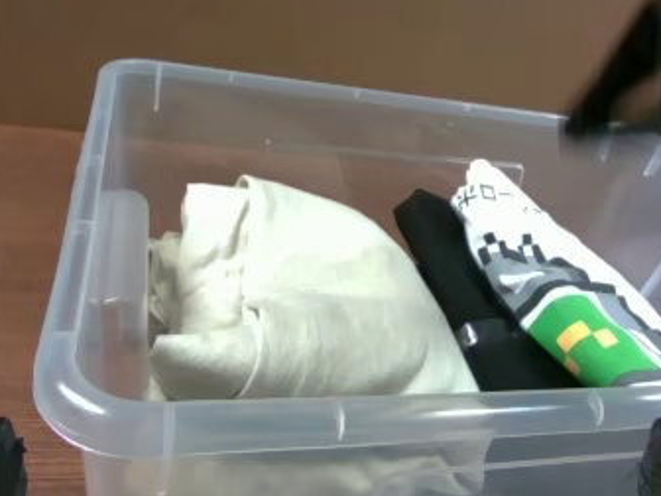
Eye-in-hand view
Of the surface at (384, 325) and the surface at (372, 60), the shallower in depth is the surface at (384, 325).
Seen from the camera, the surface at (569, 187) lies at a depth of 47 centimeters.
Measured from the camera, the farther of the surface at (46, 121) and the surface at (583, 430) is the surface at (46, 121).
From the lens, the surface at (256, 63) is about 57 centimeters away.
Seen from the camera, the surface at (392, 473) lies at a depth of 19 centimeters.
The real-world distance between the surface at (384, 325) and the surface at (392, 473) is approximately 10 centimeters.
